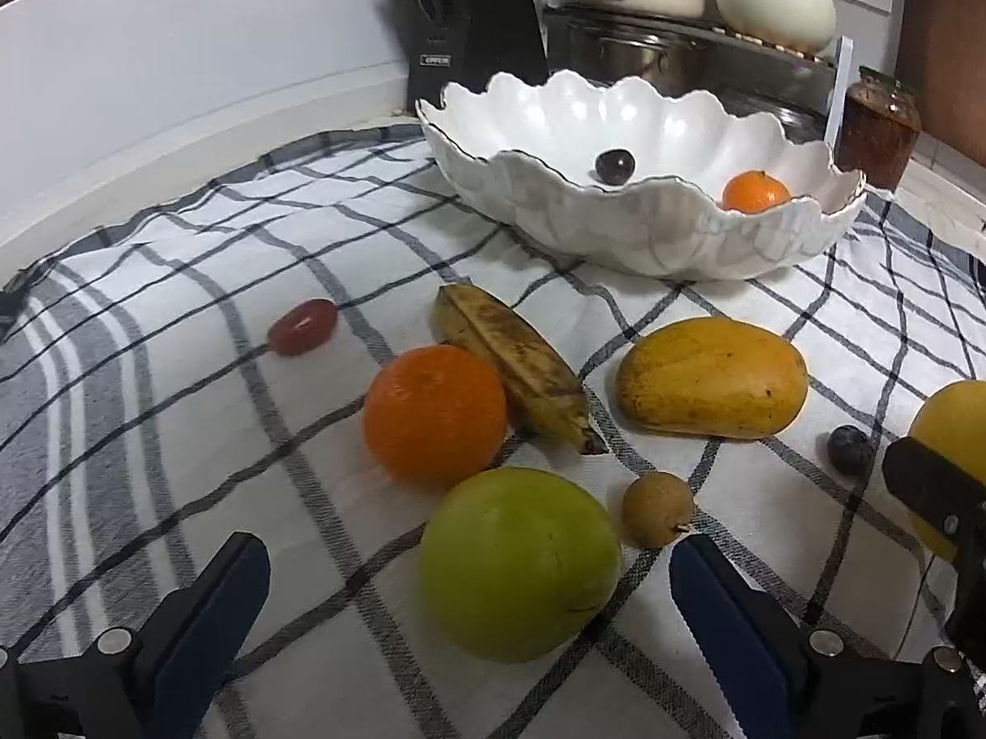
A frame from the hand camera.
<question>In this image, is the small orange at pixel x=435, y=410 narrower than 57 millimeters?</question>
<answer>Yes.</answer>
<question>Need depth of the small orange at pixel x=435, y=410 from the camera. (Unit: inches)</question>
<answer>The camera is 5.7 inches from the small orange at pixel x=435, y=410.</answer>
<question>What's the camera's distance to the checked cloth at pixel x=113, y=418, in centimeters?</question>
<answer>Around 18.8 centimeters.</answer>
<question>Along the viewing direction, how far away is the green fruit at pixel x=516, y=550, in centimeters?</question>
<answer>Estimated at 10.2 centimeters.</answer>
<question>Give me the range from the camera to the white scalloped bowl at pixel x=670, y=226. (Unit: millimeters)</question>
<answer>186 millimeters from the camera.</answer>
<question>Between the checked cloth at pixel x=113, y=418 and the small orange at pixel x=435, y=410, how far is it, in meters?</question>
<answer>It's about 0.159 meters.</answer>
